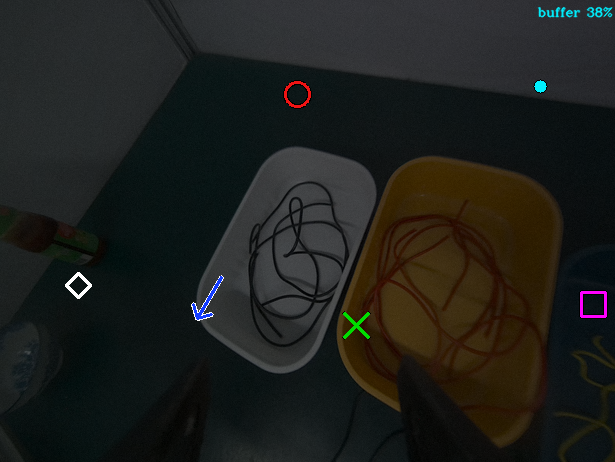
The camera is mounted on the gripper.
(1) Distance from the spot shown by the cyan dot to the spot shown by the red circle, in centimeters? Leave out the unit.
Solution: 37.5
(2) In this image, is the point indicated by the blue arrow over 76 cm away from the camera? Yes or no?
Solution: No.
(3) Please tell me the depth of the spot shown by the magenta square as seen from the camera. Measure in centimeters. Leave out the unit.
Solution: 27.0
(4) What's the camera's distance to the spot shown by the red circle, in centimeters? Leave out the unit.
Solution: 48.5
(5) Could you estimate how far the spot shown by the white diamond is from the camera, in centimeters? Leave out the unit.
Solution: 45.0
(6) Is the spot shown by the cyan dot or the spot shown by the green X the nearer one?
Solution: spot shown by the green X
